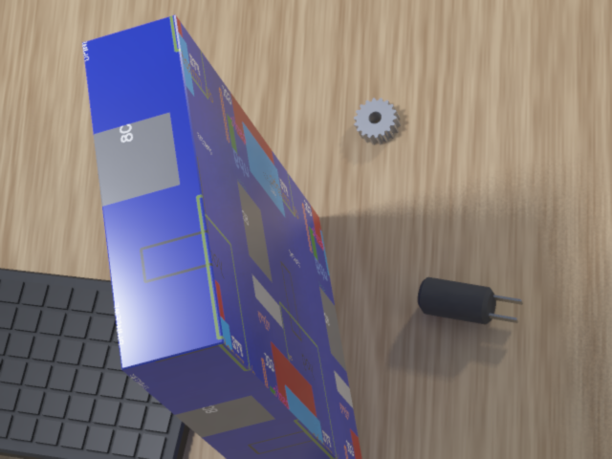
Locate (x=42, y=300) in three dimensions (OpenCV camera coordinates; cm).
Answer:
(-18.2, 4.9, 128.8)

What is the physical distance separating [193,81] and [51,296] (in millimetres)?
319

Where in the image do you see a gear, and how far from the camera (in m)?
(379, 128), 1.271 m

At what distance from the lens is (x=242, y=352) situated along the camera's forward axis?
0.965 m

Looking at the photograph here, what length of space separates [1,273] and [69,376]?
0.100 m

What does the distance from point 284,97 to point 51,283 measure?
8.25 inches

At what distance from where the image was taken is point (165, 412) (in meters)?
1.229

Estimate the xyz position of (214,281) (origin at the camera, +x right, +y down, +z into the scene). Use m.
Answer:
(-0.046, 0.027, 0.948)

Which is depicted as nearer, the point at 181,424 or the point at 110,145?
the point at 110,145

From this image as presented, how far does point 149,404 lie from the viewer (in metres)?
1.238

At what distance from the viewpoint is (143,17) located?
1376 mm

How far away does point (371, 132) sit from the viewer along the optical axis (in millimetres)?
1271

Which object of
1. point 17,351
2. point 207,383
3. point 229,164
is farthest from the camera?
point 17,351

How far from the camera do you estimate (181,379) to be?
0.967 meters

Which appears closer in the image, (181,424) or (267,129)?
(181,424)

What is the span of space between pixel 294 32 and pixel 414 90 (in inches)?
4.14

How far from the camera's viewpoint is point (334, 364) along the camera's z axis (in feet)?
3.896

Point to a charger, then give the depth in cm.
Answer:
[461,301], 118.9 cm

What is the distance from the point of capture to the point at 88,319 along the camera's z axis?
1.272m
